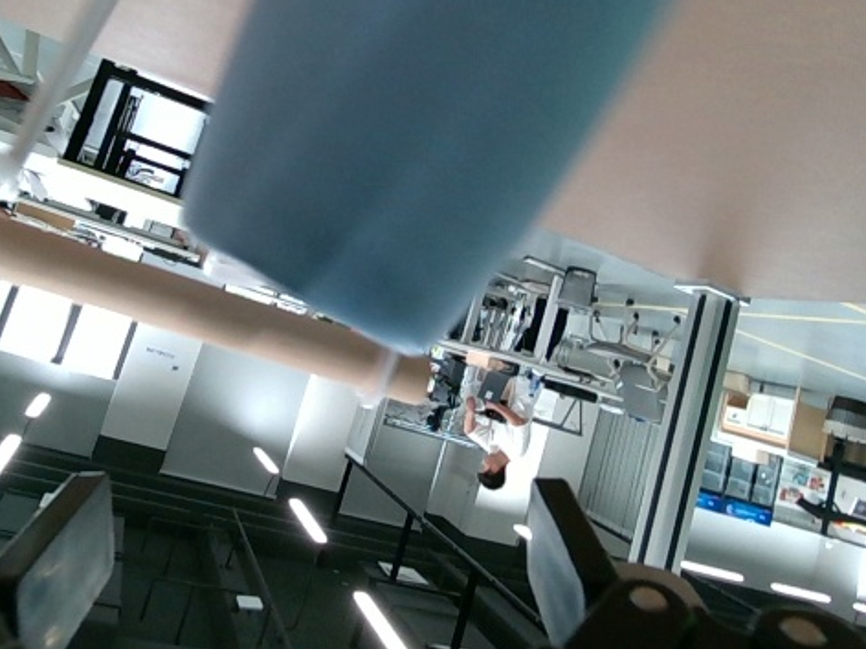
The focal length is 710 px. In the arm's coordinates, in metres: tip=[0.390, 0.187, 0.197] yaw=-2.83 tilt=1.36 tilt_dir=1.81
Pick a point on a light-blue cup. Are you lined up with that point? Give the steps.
Light-blue cup: at (454, 28)
Going straight down, the gripper lands at: (362, 363)
Offset right in the image: about -0.001 m
Offset up in the image: about 0.046 m
Image right, in the arm's axes = (cos(yaw), sin(yaw)) = (cos(-2.83), sin(-2.83)) = (-0.952, -0.307)
Image up, in the arm's axes = (-sin(yaw), cos(yaw)) = (0.307, -0.952)
Move = offset right * image right + offset up * image up = -0.001 * (-0.952, -0.307) + 0.046 * (0.307, -0.952) = (0.015, -0.043) m
Goal = tip + move = (0.390, 0.187) + (0.015, -0.043) = (0.405, 0.144) m
Length of the move = sqrt(0.015^2 + (-0.043)^2) = 0.046 m
Lined up (within 0.02 m)? 0.046 >= 0.02, so no
